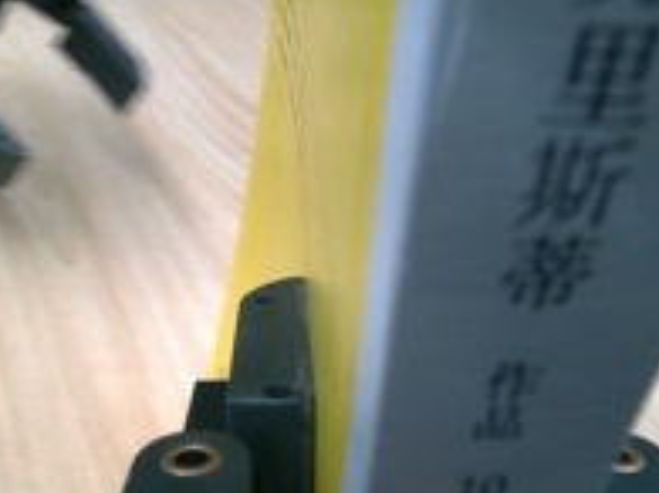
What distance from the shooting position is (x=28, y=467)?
20.4cm

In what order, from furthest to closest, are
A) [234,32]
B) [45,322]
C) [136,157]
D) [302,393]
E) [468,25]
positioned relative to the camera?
[234,32] > [136,157] > [45,322] > [302,393] > [468,25]

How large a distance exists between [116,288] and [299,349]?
20.1cm

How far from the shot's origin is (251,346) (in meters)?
0.089

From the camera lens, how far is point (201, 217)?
319 mm

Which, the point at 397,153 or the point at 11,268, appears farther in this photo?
the point at 11,268

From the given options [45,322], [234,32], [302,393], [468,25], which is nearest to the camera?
[468,25]

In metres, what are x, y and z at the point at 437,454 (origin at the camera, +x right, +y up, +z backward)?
(0.008, -0.016, -0.054)

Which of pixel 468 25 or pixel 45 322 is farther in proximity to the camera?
pixel 45 322

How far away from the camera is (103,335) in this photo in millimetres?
252

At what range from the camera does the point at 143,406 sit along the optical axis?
0.752 ft

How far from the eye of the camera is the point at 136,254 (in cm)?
29.2

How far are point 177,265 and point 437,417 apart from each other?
0.814 feet

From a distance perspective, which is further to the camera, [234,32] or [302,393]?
[234,32]

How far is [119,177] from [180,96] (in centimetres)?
9.5

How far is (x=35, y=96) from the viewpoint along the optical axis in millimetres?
392

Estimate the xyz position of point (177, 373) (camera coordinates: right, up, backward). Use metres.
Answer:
(-0.051, -0.043, -0.243)

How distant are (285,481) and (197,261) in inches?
8.76

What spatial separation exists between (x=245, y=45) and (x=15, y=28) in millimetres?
144

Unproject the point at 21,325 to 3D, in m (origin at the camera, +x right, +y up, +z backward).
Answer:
(-0.107, -0.028, -0.250)

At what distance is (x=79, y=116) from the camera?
0.380 m

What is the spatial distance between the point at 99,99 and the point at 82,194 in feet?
0.312

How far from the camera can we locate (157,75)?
433mm
